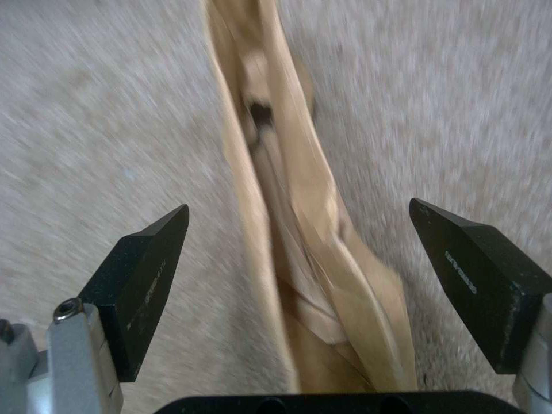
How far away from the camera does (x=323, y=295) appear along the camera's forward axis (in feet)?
0.50

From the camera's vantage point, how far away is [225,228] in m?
0.18

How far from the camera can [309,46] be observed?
22.5cm

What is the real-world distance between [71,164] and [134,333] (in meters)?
0.17

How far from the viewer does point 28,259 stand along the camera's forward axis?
186mm

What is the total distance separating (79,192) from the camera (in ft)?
0.65

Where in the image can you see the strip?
(290, 171)

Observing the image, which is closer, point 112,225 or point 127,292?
point 127,292

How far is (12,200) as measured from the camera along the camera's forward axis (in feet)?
0.65

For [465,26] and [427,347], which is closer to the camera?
[427,347]

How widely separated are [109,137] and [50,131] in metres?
0.05

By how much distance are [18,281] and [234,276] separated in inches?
5.66

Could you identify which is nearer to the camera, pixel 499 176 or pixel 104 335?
pixel 104 335

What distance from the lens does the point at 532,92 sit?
0.21m

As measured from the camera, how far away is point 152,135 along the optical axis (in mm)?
205

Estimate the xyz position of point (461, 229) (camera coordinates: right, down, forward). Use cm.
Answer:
(6.3, 0.6, 9.6)

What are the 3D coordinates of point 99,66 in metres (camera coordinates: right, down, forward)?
(-0.146, -0.086, 0.228)
